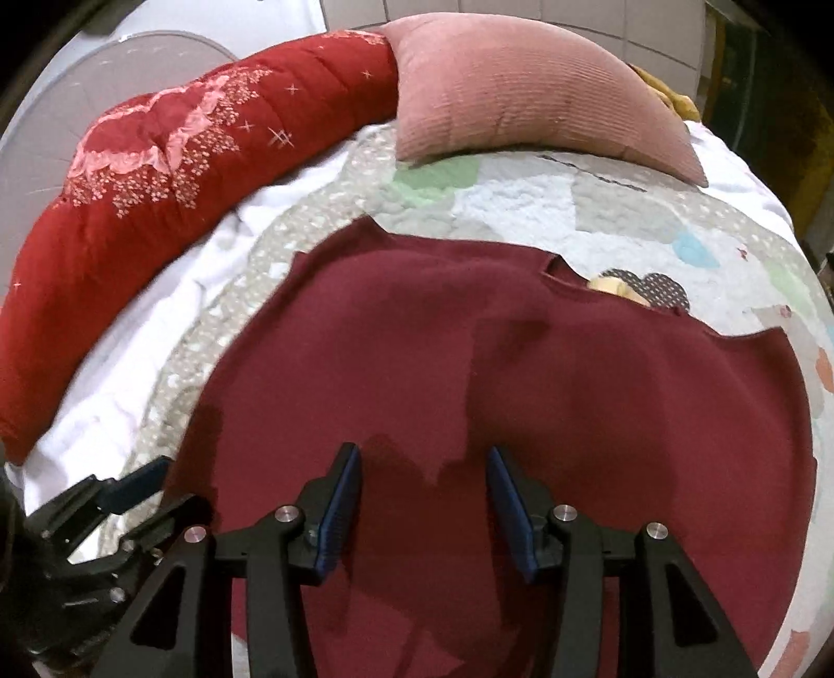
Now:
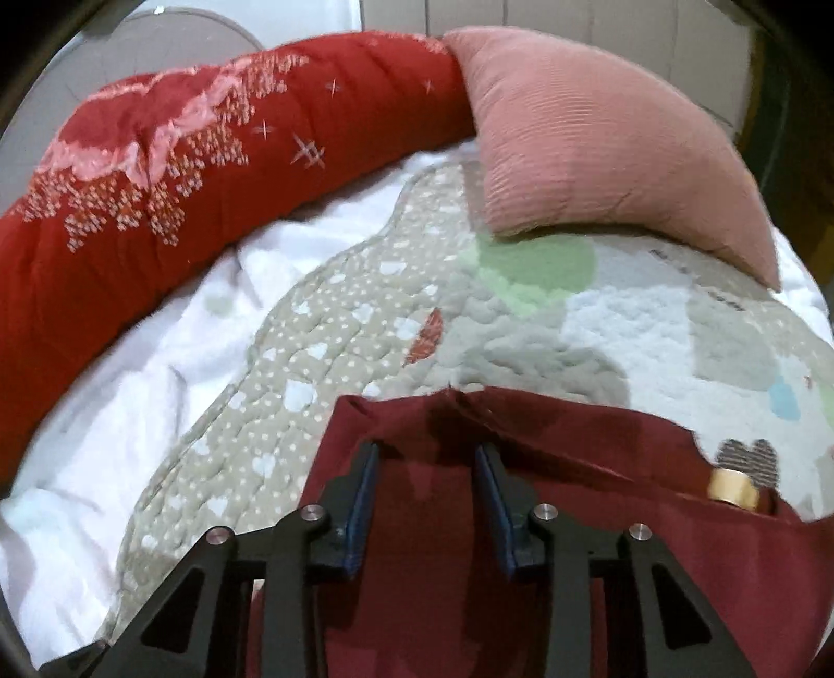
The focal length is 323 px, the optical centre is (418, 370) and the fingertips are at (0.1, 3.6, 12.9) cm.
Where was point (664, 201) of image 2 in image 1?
[543, 116]
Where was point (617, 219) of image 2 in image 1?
[507, 139]
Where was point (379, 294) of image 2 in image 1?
[327, 210]
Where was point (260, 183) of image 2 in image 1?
[249, 162]
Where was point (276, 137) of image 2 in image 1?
[256, 130]
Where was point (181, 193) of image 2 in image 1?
[195, 173]
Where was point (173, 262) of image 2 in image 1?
[192, 220]
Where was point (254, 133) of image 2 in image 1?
[240, 129]
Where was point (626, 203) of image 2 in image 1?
[505, 123]
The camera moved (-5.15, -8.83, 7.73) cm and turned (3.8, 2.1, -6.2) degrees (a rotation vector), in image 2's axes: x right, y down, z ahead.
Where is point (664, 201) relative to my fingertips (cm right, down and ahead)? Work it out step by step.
In image 1: (543, 116)
Lens distortion: too large to triangulate
Depth by eye ≈ 16.6 cm
Right of the camera ≈ 18.8 cm
Down from the camera ≈ -12.9 cm
From the fingertips = (right, down, depth) - fingertips = (18.8, -12.9, 16.6) - (0.1, 3.6, 12.9) = (18.7, -16.5, 3.7) cm
Would closing now pinch that exact spot? no
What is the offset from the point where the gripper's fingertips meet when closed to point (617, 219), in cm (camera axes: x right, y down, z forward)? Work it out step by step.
In image 1: (507, 139)
Lens distortion: too large to triangulate
Depth by eye ≈ 18.8 cm
Right of the camera ≈ 14.9 cm
Down from the camera ≈ -11.2 cm
From the fingertips = (right, down, depth) - fingertips = (14.9, -11.2, 18.8) - (0.1, 3.6, 12.9) = (14.8, -14.8, 5.9) cm
Would closing now pinch that exact spot? no
